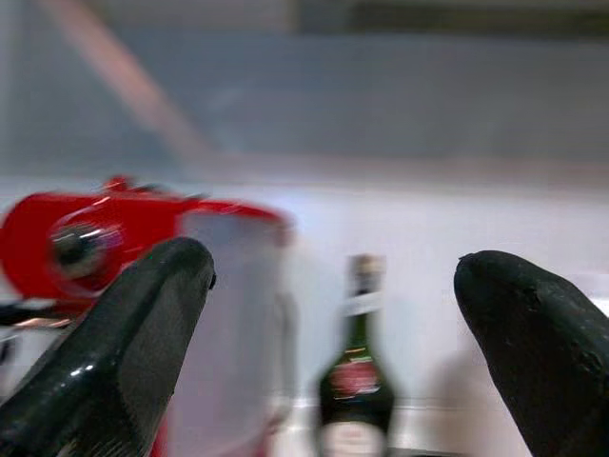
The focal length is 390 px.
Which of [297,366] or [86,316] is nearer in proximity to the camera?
[86,316]

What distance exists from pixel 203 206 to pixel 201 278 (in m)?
0.24

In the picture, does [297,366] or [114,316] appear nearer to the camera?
[114,316]

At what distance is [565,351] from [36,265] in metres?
0.36

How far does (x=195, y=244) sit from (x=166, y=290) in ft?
0.08

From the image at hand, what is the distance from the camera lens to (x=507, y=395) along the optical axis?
8.0 cm

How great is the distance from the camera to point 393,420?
0.41m

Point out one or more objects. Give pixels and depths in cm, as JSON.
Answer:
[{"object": "dark green bottle", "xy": [354, 382], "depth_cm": 40.5}]

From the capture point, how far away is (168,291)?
7.4 cm

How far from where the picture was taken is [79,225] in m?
0.31

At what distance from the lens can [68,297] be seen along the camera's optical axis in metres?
0.32

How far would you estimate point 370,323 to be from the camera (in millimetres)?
438

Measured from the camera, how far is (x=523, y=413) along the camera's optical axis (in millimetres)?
75

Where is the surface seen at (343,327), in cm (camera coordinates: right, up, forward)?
(4.8, -13.4, 50.0)

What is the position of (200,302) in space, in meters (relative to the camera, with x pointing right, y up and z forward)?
(-0.026, -0.019, 0.095)

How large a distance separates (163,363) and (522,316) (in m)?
0.07

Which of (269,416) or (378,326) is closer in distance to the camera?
(269,416)

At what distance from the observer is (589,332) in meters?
0.06
